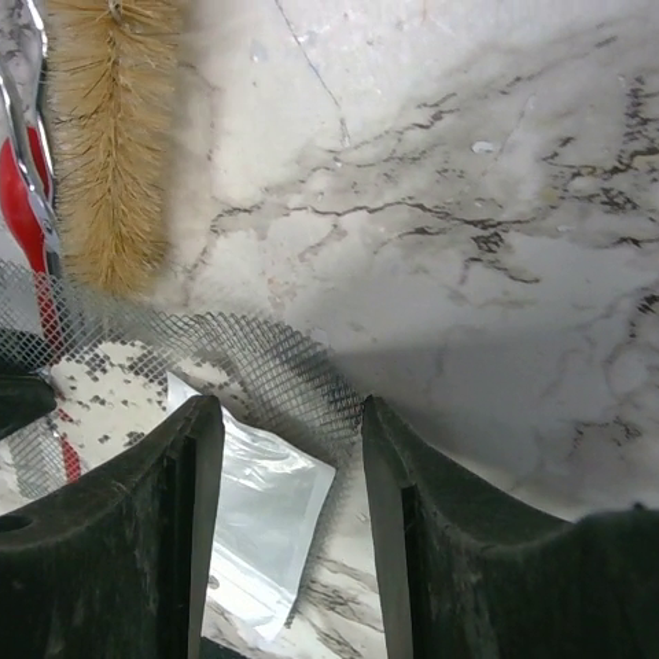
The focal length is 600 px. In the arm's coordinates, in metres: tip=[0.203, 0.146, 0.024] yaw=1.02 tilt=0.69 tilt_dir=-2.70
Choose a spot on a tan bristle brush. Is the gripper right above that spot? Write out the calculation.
Tan bristle brush: pixel (113, 65)
Where the gripper would land: (320, 384)
Error right in the picture: about -0.053 m
Error up in the picture: about 0.077 m
Picture right, in the arm's axes = (cos(yaw), sin(yaw)) = (cos(1.02), sin(1.02)) = (0.523, 0.852)
Picture up, in the arm's axes = (-sin(yaw), cos(yaw)) = (-0.852, 0.523)
Move = error right * picture right + error up * picture up = -0.053 * (0.523, 0.852) + 0.077 * (-0.852, 0.523) = (-0.093, -0.005) m
Target = tip + move = (0.203, 0.146) + (-0.093, -0.005) = (0.110, 0.141) m
Distance to move = sqrt((-0.093)^2 + (-0.005)^2) = 0.093 m
Lined up (within 0.02 m)? 0.093 >= 0.02, so no
